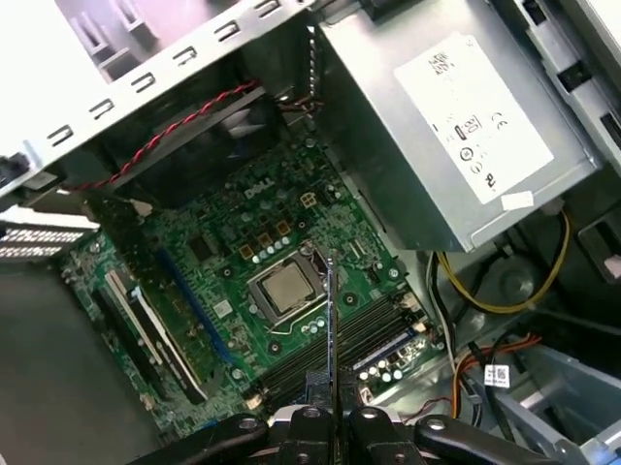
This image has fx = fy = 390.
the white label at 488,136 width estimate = 42 millimeters.
